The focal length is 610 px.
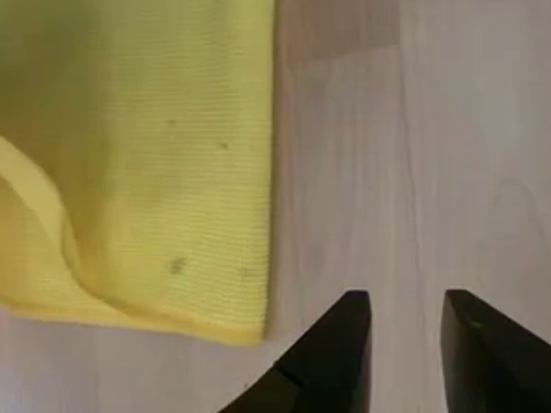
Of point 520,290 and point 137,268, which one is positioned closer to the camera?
point 520,290

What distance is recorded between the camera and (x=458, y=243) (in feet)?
0.60

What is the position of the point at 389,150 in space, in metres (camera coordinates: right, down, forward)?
(0.037, -0.018, 0.194)

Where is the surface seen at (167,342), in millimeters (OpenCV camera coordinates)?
(-41, 52, 237)

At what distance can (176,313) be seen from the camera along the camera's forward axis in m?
0.23

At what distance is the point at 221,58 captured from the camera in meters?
0.23

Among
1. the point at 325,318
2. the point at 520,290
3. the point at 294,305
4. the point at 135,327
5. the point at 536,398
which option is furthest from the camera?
the point at 135,327

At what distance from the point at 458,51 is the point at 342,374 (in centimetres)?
14.0

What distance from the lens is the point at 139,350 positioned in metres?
0.24

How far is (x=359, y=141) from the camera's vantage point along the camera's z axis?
0.655 feet

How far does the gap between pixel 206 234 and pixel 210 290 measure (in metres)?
0.02

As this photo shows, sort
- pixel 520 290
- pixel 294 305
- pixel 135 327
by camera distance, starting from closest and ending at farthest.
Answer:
pixel 520 290 → pixel 294 305 → pixel 135 327

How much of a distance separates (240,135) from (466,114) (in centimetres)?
8.1

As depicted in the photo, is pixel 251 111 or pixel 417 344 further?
pixel 251 111

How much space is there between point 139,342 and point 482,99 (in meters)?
0.16

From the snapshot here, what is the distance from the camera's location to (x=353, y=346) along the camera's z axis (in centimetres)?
8.2

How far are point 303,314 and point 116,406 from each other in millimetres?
94

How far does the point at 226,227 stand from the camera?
8.69 inches

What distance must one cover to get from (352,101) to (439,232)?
53mm

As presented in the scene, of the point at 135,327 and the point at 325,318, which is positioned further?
the point at 135,327

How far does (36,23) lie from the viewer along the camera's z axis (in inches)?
10.31

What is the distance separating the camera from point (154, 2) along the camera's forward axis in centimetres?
24.2

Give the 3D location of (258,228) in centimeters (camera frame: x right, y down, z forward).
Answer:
(-0.5, 0.8, 21.5)
